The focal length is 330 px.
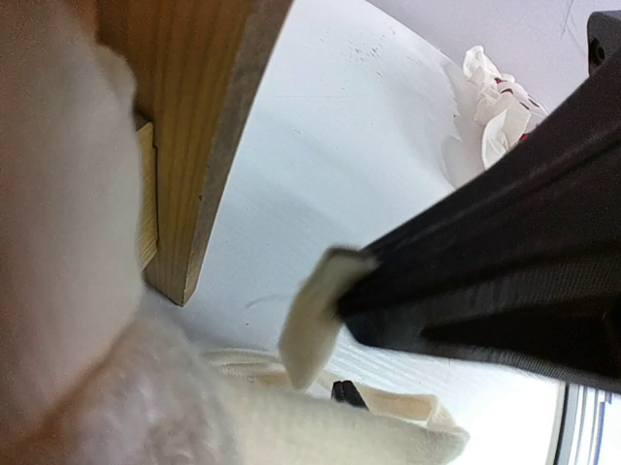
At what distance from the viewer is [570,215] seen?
0.034 m

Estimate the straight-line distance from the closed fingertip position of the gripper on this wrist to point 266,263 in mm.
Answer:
69

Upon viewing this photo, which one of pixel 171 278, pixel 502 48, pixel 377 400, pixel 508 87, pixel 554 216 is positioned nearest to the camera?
pixel 554 216

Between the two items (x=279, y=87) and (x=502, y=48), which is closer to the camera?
(x=279, y=87)

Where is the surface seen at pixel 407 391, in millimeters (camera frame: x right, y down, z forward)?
(53, 82, 145)

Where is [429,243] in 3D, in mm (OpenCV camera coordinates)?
(21, 3, 52)

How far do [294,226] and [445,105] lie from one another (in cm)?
23.0

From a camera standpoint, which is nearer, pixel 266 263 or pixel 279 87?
pixel 266 263

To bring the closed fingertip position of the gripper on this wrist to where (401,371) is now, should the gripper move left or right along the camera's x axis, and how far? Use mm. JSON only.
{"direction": "right", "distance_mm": 50}

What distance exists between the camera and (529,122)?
248 millimetres

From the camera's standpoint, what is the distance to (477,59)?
324 millimetres

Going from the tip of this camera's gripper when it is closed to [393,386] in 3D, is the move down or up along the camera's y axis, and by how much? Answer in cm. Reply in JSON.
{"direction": "down", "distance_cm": 2.5}

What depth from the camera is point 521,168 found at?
44mm

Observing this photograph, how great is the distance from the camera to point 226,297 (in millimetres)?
136

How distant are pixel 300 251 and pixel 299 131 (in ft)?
0.260

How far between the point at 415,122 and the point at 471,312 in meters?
0.242

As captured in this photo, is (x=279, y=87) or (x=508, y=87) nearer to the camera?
(x=279, y=87)

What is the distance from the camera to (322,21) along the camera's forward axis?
11.08 inches

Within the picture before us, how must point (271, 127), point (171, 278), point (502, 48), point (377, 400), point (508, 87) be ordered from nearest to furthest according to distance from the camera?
point (171, 278) < point (377, 400) < point (271, 127) < point (508, 87) < point (502, 48)

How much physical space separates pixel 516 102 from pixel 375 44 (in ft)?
0.503

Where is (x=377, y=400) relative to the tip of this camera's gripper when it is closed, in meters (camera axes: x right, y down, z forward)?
(0.035, 0.026, 0.039)

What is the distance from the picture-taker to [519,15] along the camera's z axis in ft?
0.985

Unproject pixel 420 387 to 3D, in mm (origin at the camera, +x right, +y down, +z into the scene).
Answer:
(61, 83, 148)

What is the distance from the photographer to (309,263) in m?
0.158

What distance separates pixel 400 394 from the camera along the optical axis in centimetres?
14.1

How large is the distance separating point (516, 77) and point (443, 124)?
0.228m

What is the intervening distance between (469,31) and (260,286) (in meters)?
0.435
